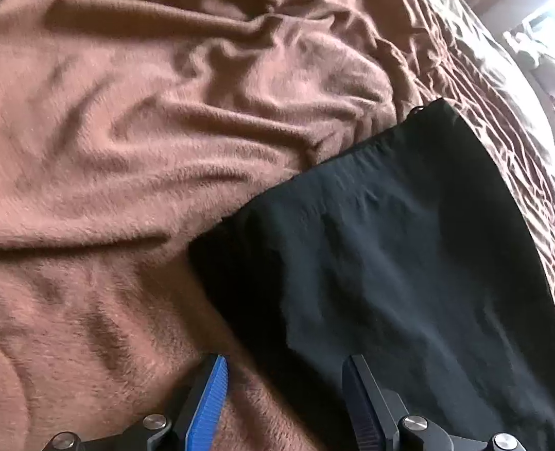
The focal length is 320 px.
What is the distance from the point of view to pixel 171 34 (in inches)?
6.69

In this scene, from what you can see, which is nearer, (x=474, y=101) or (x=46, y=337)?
(x=46, y=337)

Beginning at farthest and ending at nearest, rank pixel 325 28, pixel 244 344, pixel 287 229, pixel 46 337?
1. pixel 325 28
2. pixel 287 229
3. pixel 244 344
4. pixel 46 337

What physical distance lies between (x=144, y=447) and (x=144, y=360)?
4.0 centimetres

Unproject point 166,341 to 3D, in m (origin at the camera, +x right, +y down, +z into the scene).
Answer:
(-0.040, 0.040, 0.101)

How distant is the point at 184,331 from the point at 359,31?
29.1 cm

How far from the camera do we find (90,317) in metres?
0.092

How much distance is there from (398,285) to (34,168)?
0.178 meters

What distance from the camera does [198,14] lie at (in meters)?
0.173

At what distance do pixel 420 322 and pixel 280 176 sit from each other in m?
0.105

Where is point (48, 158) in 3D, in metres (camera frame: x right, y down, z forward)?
(-0.095, -0.033, 0.105)

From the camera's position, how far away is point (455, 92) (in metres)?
0.387

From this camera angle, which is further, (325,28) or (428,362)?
(325,28)

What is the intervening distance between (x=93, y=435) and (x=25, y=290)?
0.055 meters

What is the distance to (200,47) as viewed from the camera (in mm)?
178

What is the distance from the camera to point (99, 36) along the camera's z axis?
0.484ft

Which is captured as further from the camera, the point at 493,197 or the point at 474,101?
the point at 474,101

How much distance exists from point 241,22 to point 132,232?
0.551ft

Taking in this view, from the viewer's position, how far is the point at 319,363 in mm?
118

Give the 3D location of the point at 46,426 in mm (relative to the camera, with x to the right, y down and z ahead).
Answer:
(-77, 61, 67)

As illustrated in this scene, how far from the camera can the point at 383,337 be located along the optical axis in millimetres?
133

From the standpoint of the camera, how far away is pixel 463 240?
184mm

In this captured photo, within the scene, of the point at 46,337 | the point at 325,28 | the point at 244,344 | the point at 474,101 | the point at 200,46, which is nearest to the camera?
the point at 46,337
